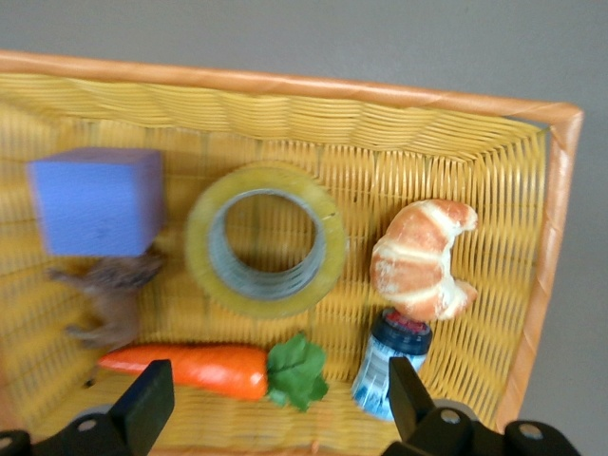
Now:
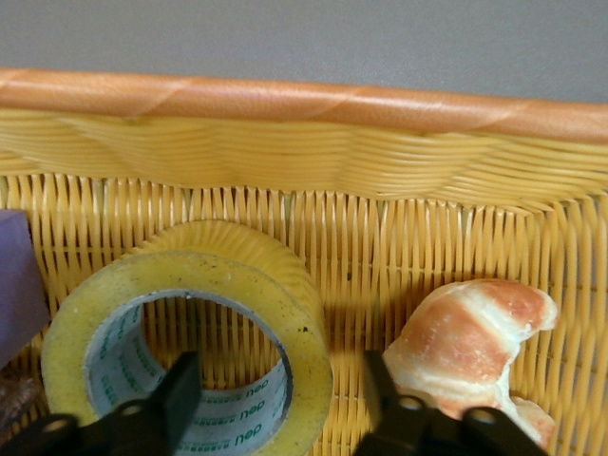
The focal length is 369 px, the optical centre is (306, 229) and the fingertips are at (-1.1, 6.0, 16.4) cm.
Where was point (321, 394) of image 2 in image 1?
[340, 255]
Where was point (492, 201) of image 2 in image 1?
[442, 153]
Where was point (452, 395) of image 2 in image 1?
[413, 260]
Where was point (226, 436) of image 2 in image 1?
[280, 288]
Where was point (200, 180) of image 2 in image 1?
[270, 133]
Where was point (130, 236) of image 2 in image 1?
[222, 168]
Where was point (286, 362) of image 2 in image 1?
[321, 235]
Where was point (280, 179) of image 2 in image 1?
[318, 134]
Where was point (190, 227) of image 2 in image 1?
[261, 162]
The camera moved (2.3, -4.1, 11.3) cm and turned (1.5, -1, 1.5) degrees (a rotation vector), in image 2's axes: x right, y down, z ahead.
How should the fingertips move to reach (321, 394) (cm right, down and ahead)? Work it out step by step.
Same point in image 1: (340, 255)
Lens distortion: small
Without the rotation = (340, 255) rotated by (-1.5, 1, -1.5) degrees = (347, 264)
Shift in y = 264 - 394 = -130 px
Pixels from centre = 264 - 229 = 35 px
Depth = (focal length * move down - pixels from centre * move ahead) / shift = (369 * (-4.1) - 35 * 11.3) / (-130) = (-1512.9 - 395.5) / (-130) = -1908.4 / (-130) = 14.7 cm
Right of the camera = (x - centre x) * depth / focal length = (321 - 306) * 14.7 / 369 = 0.6 cm
Down from the camera = (y - centre y) * depth / focal length = (394 - 229) * 14.7 / 369 = 6.6 cm
Offset = (right, down, depth) - fingertips = (0.6, 6.6, 14.7) - (-1.1, 6.0, 16.4) = (1.7, 0.6, -1.7) cm
Between the fingers? yes
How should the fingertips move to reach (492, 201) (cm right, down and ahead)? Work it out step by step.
Same point in image 1: (442, 153)
Lens distortion: small
Without the rotation = (442, 153) rotated by (-1.5, 1, -1.5) degrees = (447, 159)
Shift in x = 447 - 492 = -45 px
Pixels from centre = 447 - 306 = 141 px
Depth = (focal length * move right - pixels from centre * move ahead) / shift = (369 * 2.3 - 141 * 11.3) / (-45) = (848.7 - 1593.3) / (-45) = -744.6 / (-45) = 16.5 cm
Right of the camera = (x - centre x) * depth / focal length = (492 - 306) * 16.5 / 369 = 8.3 cm
Down from the camera = (y - centre y) * depth / focal length = (201 - 229) * 16.5 / 369 = -1.3 cm
Offset = (right, down, depth) - fingertips = (8.3, -1.3, 16.5) - (-1.1, 6.0, 16.4) = (9.4, -7.3, 0.1) cm
Between the fingers? no
